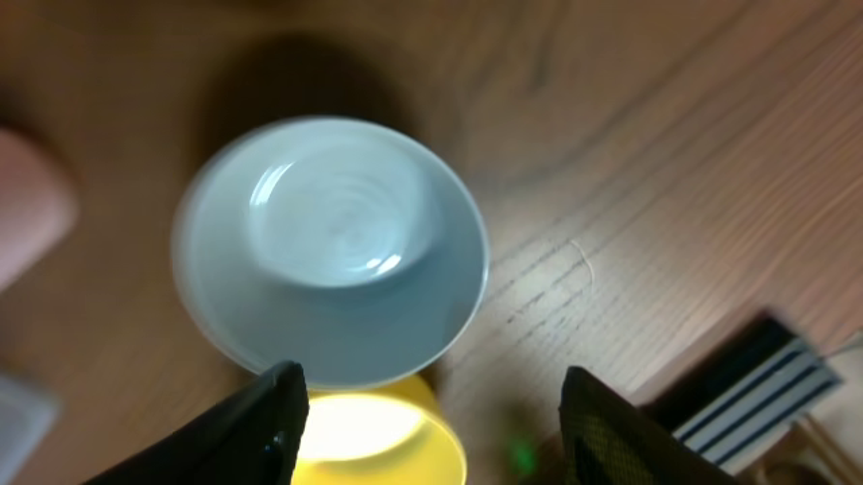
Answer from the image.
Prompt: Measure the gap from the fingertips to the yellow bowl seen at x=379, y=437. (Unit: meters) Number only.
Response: 0.205

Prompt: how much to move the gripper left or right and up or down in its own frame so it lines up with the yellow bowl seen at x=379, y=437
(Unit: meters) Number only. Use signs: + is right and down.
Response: (-0.031, 0.157)

